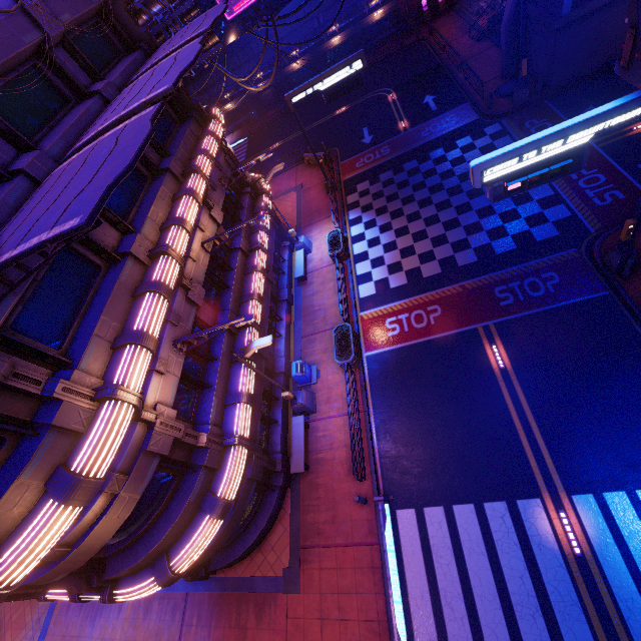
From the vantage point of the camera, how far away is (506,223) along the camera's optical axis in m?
16.9

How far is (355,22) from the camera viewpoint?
3556cm

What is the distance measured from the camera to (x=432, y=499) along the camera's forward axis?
1192 cm

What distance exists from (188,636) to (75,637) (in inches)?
271

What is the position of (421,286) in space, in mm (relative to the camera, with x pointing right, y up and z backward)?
(5383, 1794, -17141)

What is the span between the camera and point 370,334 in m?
17.0

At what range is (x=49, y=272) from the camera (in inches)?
335

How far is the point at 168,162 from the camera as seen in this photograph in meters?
13.2

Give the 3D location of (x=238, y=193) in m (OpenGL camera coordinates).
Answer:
(-4.94, 7.67, -19.41)

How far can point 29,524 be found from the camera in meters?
6.58

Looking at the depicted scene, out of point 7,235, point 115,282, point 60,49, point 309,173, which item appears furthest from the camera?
point 309,173

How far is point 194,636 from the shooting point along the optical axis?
12828 mm

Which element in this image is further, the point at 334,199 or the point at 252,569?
the point at 334,199

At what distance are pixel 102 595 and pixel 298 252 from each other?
18.5 metres

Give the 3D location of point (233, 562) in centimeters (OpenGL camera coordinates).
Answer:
(-359, -1003, -1330)

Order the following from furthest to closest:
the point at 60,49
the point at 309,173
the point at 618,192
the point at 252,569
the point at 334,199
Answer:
1. the point at 309,173
2. the point at 334,199
3. the point at 618,192
4. the point at 252,569
5. the point at 60,49

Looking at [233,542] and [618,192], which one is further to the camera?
[618,192]

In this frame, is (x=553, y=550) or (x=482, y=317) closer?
(x=553, y=550)

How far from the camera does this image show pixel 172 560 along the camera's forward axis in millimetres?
9867

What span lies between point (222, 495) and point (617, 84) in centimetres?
2920

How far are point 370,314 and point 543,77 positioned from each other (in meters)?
19.7

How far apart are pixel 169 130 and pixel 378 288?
13051 mm

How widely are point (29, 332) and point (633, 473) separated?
57.4ft
